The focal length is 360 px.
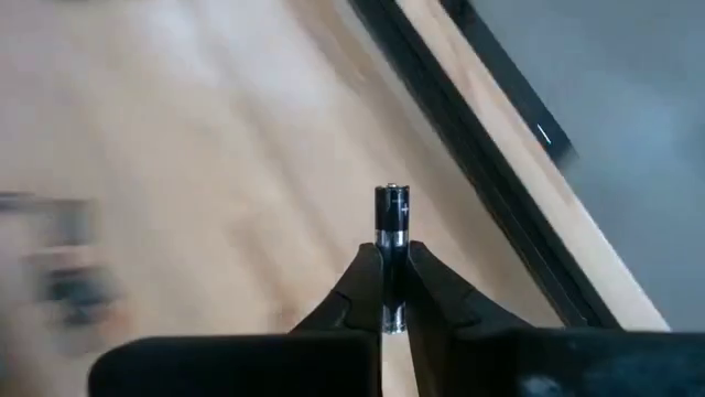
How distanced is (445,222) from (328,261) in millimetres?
73

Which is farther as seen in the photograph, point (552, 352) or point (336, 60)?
point (336, 60)

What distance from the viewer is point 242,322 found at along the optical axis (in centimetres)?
22.2

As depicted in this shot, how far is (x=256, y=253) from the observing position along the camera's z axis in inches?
8.77

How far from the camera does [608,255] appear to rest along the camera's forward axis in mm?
180

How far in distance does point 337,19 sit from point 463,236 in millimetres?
152

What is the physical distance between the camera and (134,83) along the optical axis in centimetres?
24.3

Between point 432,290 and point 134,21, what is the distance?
11.06 inches

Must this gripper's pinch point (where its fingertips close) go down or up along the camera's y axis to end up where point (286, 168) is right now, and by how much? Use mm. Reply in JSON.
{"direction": "up", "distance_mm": 38}

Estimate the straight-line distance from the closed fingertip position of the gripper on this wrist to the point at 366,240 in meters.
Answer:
0.103

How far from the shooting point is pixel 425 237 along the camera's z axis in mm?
206

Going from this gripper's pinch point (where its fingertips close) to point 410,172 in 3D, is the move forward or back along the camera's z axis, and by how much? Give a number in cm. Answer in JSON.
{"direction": "forward", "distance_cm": 10.0}

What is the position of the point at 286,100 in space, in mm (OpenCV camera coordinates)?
(-45, -62, 224)

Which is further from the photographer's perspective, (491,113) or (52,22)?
(52,22)

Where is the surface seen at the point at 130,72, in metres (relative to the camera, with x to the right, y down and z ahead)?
(-0.158, -0.087, 0.244)

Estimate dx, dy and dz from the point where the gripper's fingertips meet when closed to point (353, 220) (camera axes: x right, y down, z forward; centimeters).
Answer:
(-1.4, -0.6, 10.4)

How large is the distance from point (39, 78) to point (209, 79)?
135 millimetres

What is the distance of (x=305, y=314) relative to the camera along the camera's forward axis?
216 mm

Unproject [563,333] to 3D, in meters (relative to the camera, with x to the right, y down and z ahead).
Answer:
(0.021, 0.014, 0.037)

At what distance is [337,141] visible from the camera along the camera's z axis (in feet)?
0.714

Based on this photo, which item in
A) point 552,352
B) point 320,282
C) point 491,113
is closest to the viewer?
point 552,352

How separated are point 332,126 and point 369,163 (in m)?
0.033

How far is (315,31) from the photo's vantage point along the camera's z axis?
223mm

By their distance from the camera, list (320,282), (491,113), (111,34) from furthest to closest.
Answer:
(111,34) → (320,282) → (491,113)

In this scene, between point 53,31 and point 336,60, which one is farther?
point 53,31

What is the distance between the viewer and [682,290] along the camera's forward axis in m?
0.192

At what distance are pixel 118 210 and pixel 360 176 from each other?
0.167 metres
